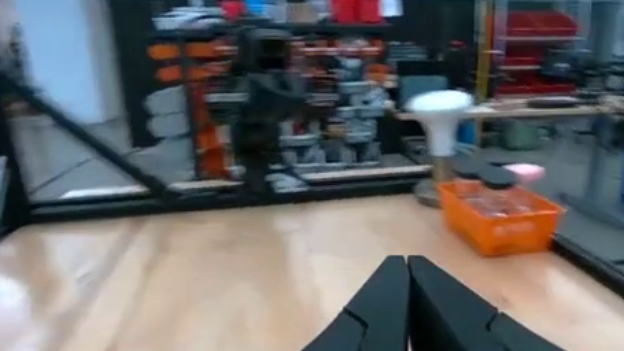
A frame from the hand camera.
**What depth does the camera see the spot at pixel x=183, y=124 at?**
278.6 cm

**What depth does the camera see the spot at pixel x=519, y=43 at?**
441.3 cm

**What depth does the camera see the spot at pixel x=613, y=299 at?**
41.5 cm

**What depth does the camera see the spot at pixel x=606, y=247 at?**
236.0 cm

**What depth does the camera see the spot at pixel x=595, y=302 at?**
41.2 cm

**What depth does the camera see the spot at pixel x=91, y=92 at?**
491.4 cm

